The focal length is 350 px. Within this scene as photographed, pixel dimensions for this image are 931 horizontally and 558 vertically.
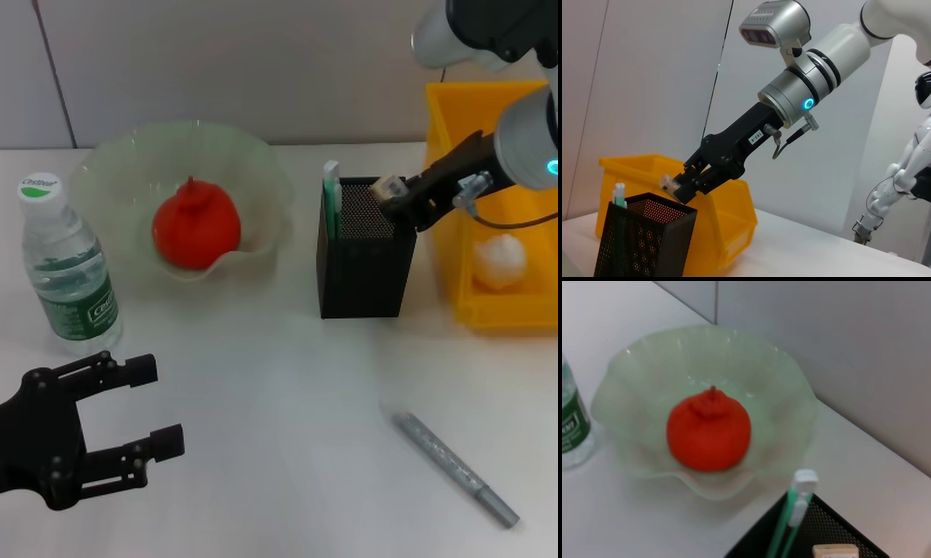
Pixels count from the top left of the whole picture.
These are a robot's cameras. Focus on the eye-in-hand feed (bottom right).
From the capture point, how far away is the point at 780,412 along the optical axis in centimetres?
39.0

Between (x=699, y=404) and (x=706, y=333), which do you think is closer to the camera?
(x=699, y=404)

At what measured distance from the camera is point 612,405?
34.0 centimetres

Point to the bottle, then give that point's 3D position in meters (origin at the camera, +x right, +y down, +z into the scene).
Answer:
[570, 425], at (-0.155, 0.005, 0.304)

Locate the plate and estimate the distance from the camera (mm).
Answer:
[792,396], 383 mm

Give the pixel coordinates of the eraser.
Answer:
(836, 550)

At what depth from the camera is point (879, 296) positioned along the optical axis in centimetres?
31.6

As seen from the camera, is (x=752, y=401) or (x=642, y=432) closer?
(x=642, y=432)

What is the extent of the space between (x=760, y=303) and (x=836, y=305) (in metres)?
0.105

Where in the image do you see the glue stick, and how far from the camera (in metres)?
[797, 511], 0.212 metres

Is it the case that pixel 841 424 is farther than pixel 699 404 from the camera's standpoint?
Yes

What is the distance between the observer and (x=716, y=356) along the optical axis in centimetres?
42.2

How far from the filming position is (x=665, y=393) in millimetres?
402

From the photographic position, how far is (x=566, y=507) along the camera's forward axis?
32.0cm

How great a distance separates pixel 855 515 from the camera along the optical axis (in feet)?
1.141

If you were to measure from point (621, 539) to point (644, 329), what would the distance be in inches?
11.54

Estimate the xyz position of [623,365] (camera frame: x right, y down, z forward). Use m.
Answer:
(-0.133, -0.058, 0.369)

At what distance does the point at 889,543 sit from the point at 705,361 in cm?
27.8

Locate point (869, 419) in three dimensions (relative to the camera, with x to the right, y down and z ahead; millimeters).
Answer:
(136, -1, 402)

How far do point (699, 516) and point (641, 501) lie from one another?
56mm

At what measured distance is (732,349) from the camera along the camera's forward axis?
16.54 inches
